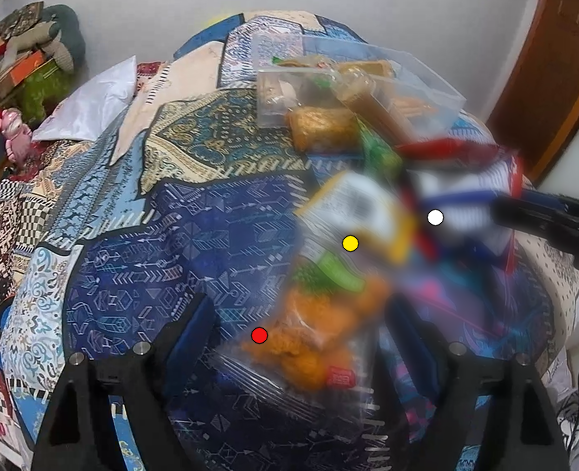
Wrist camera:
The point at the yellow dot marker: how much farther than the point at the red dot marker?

about 2.9 cm

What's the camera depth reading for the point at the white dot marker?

about 15.8 cm

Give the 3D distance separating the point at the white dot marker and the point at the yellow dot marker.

about 7.2 cm

